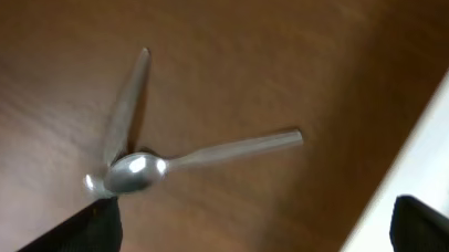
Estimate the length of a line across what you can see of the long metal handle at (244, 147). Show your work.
Real size: about 9.7 cm
Edges: (167, 163), (301, 136)
Size in the image = sqrt((301 - 167)^2 + (163 - 136)^2) = 137 px
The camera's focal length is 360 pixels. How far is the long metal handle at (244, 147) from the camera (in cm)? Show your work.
Depth = focal length * real size / size in the image = 360 * 9.7 / 137 = 25.5 cm
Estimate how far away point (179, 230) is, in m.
0.269
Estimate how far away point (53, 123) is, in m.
0.263
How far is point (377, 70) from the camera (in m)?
0.217
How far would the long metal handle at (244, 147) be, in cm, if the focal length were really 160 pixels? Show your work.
Depth = focal length * real size / size in the image = 160 * 9.7 / 137 = 11.3 cm
